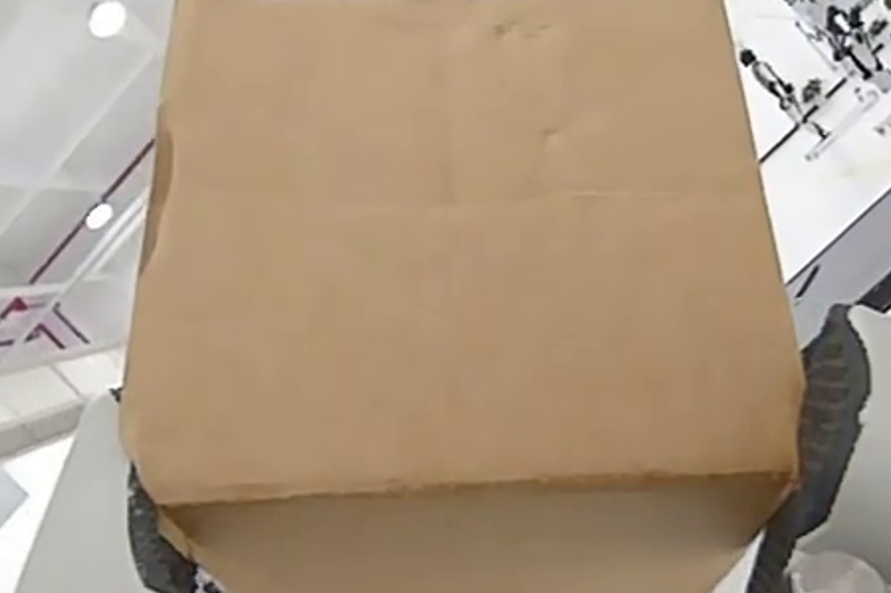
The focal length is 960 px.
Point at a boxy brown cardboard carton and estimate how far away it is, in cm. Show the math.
Position in the image: (459, 334)
Opposite edges: (133, 312), (784, 300)
Apparent size = √((784 − 133)² + (312 − 300)²) = 651 px
Actual size ≈ 7.9 cm
Distance from the camera = focal length × actual size ÷ apparent size = 960 × 7.9 ÷ 651 = 11.6 cm
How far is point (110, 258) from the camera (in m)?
6.714
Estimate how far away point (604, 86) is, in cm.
13.1
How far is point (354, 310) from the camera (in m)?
0.116
